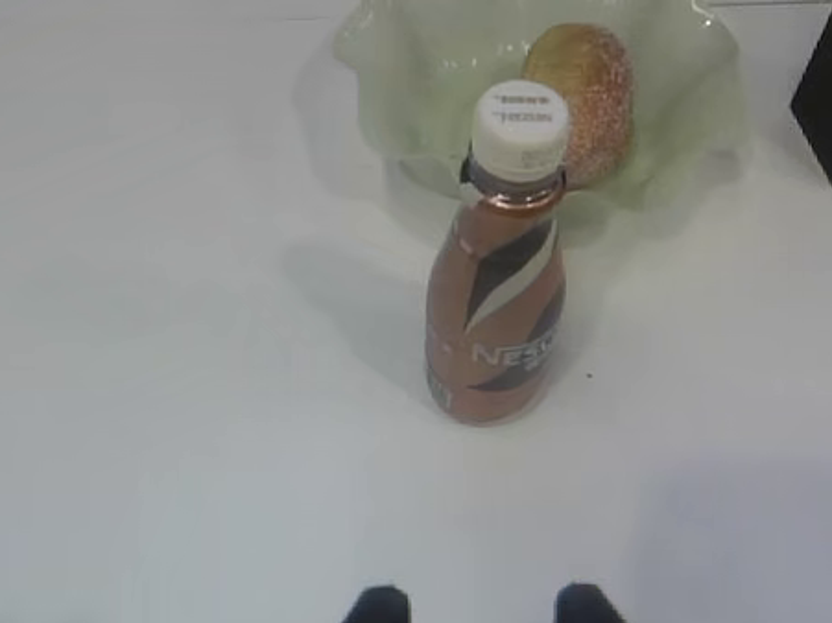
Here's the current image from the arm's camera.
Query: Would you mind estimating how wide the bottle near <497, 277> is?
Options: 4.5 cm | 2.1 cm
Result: 4.5 cm
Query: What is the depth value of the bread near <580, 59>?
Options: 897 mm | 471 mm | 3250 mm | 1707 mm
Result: 471 mm
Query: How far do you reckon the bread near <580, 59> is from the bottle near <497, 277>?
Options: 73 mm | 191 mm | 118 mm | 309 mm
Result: 191 mm
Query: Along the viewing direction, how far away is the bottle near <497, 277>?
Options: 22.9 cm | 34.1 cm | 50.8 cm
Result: 34.1 cm
